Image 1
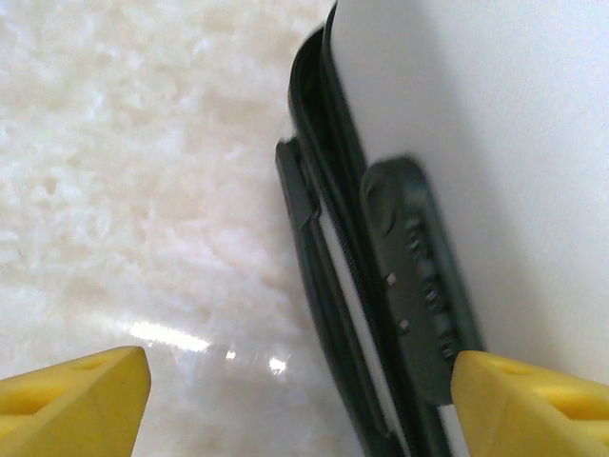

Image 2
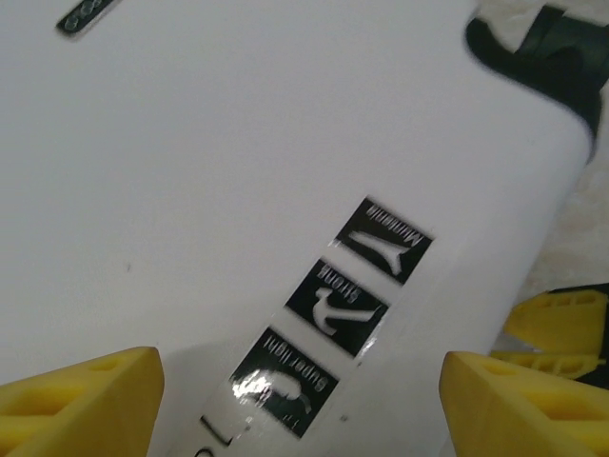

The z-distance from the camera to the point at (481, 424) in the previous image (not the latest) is 8 centimeters.
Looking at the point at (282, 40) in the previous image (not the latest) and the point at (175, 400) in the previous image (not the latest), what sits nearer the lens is the point at (175, 400) in the previous image (not the latest).
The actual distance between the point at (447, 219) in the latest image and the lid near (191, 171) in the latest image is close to 9 centimeters.
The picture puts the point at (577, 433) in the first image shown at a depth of 6 centimeters.
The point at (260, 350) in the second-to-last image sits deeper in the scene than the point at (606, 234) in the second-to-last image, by 17 centimeters.
